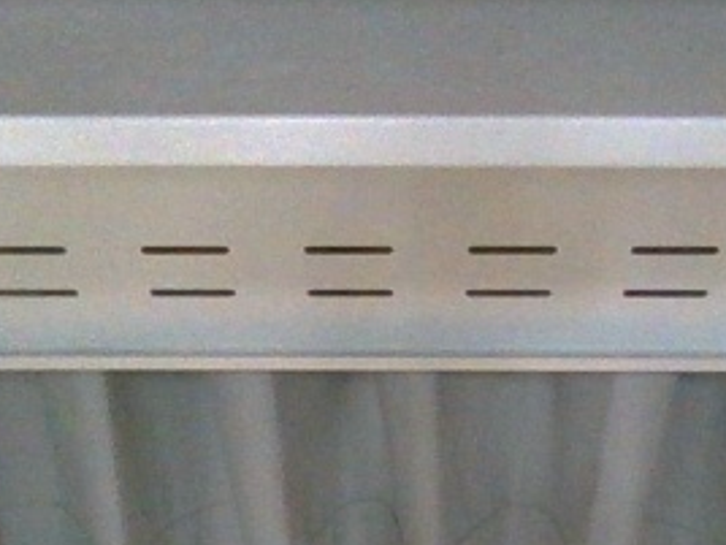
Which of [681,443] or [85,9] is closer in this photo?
[85,9]

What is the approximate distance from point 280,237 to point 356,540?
0.903 feet

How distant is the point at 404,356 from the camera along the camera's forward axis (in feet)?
1.95

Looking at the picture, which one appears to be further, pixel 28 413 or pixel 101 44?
pixel 28 413

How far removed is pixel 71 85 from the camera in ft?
1.34

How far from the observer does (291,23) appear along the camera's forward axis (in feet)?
1.60

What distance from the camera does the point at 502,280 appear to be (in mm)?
568

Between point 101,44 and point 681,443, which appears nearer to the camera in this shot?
point 101,44

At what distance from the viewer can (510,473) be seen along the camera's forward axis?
71.6 centimetres

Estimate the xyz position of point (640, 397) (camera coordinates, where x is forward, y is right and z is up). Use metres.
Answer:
(0.629, 0.164, -0.074)

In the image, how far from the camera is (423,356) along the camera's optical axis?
0.59m

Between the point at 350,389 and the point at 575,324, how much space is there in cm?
17.6

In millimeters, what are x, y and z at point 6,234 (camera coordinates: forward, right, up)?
(547, -177, 18)

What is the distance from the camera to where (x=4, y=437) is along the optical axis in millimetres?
736

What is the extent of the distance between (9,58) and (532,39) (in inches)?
8.40

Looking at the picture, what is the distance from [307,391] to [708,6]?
326 mm

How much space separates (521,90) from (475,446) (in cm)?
35.0

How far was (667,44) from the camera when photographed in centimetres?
45.6

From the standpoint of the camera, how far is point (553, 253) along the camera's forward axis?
0.56 metres

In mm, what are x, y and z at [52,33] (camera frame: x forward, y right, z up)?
(478, -132, 101)

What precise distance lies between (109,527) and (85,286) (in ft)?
0.75
